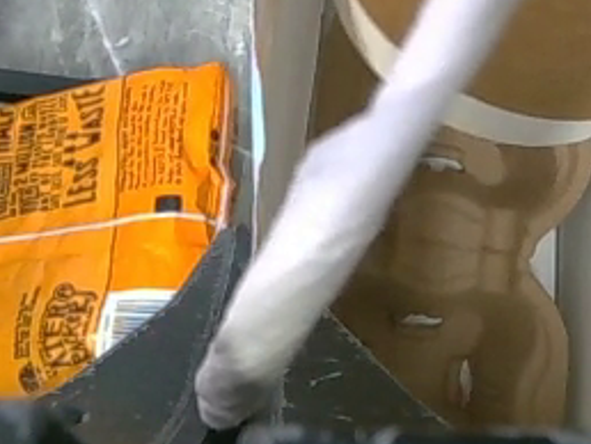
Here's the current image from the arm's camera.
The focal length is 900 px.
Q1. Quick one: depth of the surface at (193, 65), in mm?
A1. 462 millimetres

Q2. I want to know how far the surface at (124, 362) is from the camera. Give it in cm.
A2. 9.3 centimetres

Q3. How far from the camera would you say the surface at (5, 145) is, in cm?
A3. 43.9 centimetres

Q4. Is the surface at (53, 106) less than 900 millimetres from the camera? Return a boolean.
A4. True

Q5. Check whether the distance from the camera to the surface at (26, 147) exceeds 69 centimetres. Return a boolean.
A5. False

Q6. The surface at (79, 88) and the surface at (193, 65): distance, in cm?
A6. 6.2 centimetres

